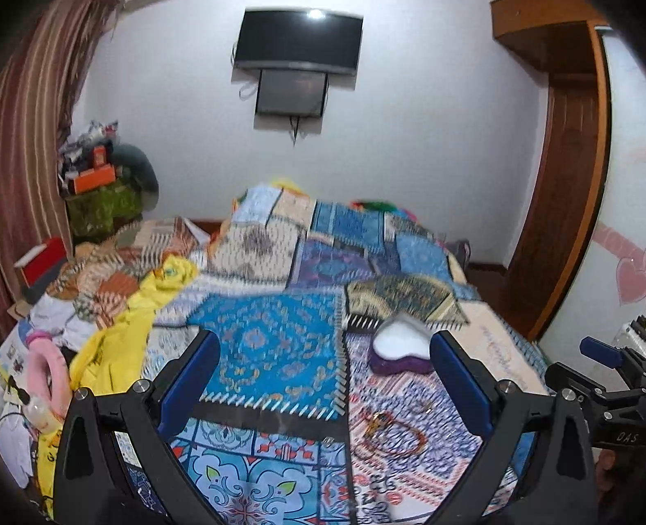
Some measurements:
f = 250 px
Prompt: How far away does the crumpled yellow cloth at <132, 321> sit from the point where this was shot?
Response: 15 inches

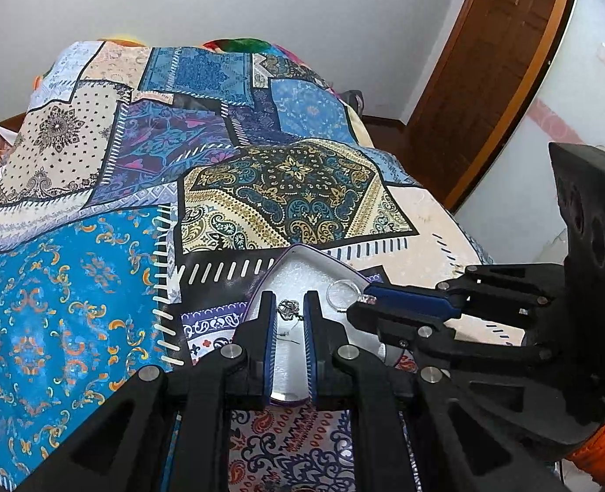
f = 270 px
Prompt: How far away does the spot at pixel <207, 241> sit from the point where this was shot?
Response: 7 inches

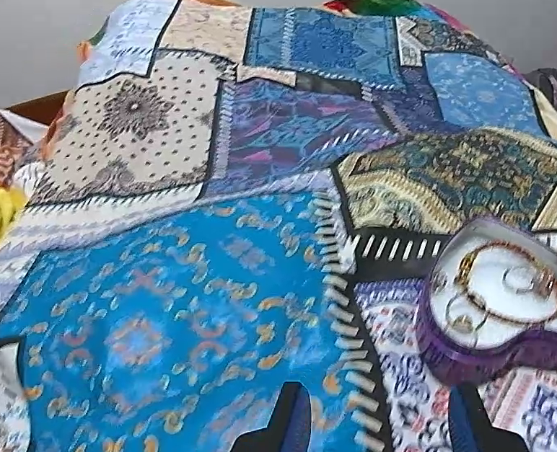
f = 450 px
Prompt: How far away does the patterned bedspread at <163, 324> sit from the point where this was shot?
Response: 10 inches

